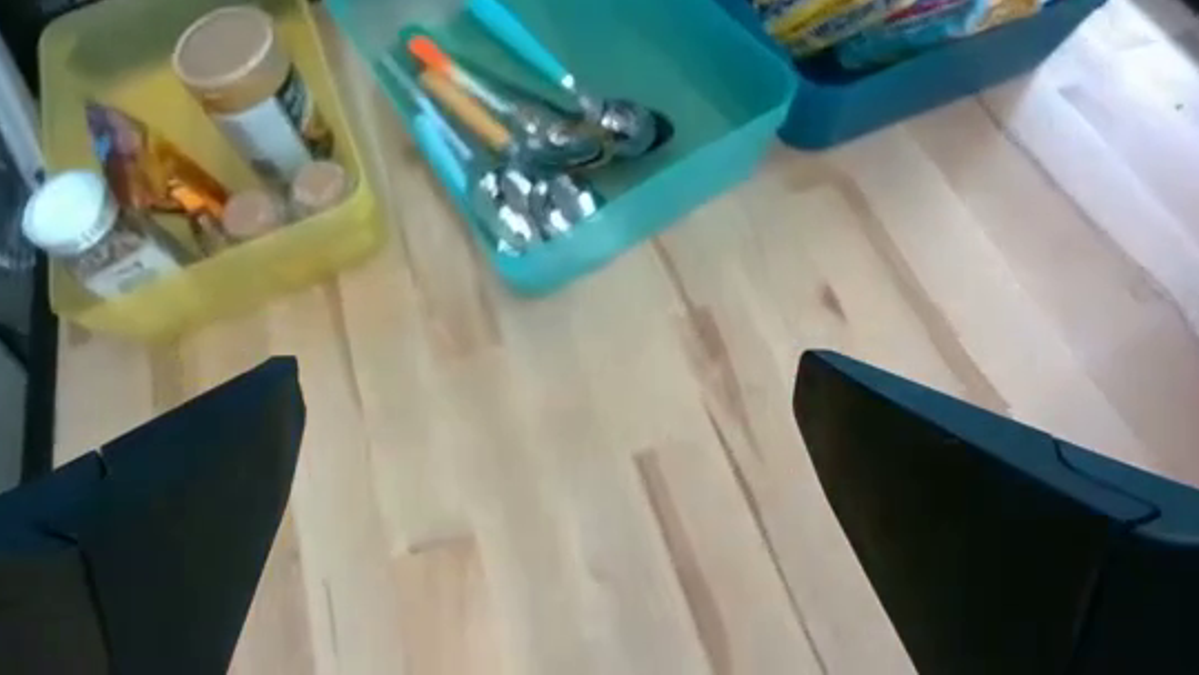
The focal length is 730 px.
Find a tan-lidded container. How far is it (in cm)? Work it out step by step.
Location: (234, 67)
Endpoints: (202, 18), (309, 157)
Size in pixels = sqrt((309 - 202)^2 + (157 - 18)^2) = 175 px
Actual size ≈ 9.5 cm
Depth = focal length * actual size / size in pixels = 730 * 9.5 / 175 = 39.6 cm
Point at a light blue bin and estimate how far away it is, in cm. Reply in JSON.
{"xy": [649, 43], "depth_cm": 48.2}
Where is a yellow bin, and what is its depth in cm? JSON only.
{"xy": [107, 45], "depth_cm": 53.1}
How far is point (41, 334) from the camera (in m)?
0.464
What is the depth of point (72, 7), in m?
0.534
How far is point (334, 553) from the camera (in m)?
0.367
